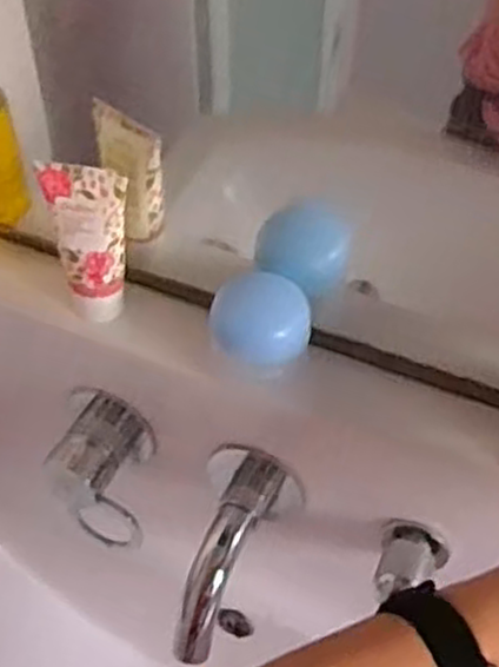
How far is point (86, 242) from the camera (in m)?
0.518
